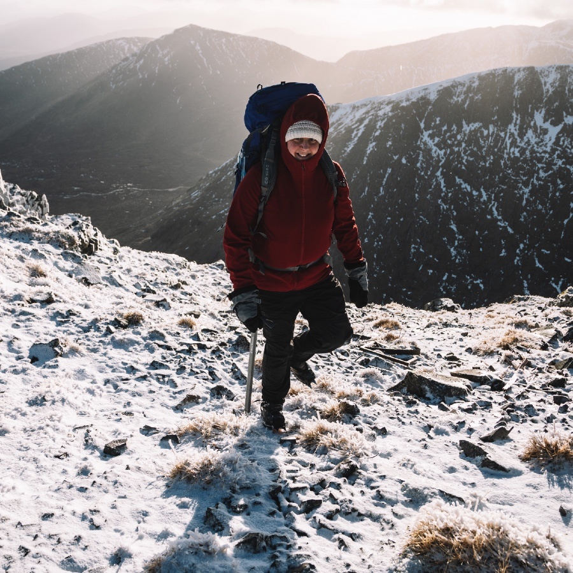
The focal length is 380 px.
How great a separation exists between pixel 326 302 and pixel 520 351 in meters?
5.37

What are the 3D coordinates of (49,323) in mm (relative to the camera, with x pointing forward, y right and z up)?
(6988, -4357, -672)

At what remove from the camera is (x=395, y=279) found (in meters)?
57.4

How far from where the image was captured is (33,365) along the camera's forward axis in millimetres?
5504

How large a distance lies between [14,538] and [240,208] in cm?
334

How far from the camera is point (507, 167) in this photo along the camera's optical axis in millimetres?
67062

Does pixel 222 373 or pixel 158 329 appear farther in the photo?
pixel 158 329

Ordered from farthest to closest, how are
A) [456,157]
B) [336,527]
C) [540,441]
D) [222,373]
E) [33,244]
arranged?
[456,157] > [33,244] > [222,373] > [540,441] > [336,527]

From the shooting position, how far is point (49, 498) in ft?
10.8

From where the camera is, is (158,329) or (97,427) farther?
(158,329)

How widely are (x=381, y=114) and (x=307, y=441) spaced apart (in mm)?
86102

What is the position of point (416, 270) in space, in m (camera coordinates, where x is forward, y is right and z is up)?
(58.12, 19.89, 2.38)

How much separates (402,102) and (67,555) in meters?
90.1

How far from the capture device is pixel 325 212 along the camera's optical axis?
14.4ft

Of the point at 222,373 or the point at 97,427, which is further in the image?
the point at 222,373

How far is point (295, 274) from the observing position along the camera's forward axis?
14.5 ft

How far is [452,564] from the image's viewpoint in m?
2.51

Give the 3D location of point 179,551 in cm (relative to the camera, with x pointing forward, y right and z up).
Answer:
(280, -79, -195)

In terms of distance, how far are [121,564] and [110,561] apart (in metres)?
0.10

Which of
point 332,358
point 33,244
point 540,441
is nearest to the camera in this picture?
point 540,441

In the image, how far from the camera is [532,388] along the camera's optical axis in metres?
5.86

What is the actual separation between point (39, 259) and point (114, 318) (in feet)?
14.2

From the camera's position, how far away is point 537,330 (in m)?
9.81
